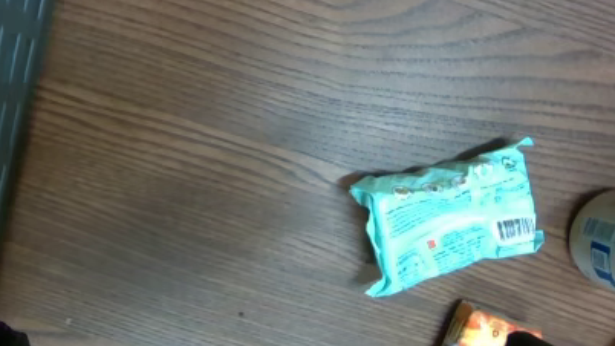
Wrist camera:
Along the camera's viewing axis, the spot at (225, 244) is 0.332m out.
The spot at (60, 242) sits 0.319m from the camera.
The actual distance between the spot at (341, 343) and the spot at (459, 78) is close to 0.197m.
The range from the camera to the spot at (484, 187) is 0.320m.
